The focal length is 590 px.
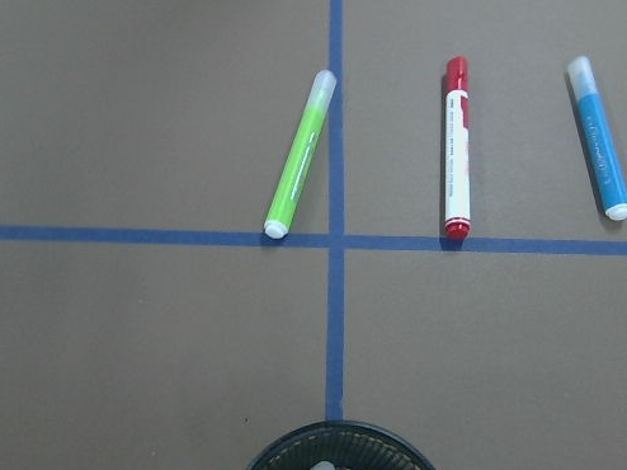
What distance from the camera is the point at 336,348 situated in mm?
343

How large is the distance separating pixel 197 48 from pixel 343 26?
114 mm

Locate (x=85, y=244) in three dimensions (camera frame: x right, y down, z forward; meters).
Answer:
(-0.143, 0.006, 0.375)

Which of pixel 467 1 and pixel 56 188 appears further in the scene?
pixel 467 1

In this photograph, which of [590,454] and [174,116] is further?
[174,116]

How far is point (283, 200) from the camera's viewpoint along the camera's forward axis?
37.9cm

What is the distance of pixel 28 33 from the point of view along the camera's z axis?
18.07 inches

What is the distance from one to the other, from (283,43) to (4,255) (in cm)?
24.8

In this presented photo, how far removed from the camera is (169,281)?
36.4 centimetres

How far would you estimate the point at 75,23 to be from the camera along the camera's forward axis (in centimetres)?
46.5

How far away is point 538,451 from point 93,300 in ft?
0.892

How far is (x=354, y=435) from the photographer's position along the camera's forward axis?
0.289 m

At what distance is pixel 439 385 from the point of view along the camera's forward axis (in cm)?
33.3

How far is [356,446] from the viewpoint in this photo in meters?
0.294

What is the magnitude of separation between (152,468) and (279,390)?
0.257 ft

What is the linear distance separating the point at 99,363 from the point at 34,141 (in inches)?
6.68

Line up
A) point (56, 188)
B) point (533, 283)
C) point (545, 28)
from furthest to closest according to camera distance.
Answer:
point (545, 28) → point (56, 188) → point (533, 283)

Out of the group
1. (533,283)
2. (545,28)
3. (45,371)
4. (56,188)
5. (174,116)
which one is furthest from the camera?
(545,28)

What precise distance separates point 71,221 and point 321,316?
17.2cm

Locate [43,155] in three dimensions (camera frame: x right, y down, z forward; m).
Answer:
(-0.182, -0.053, 0.406)

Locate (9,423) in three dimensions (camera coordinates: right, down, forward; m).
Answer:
(-0.166, 0.103, 0.322)

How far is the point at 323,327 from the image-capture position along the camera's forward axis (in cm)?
35.0
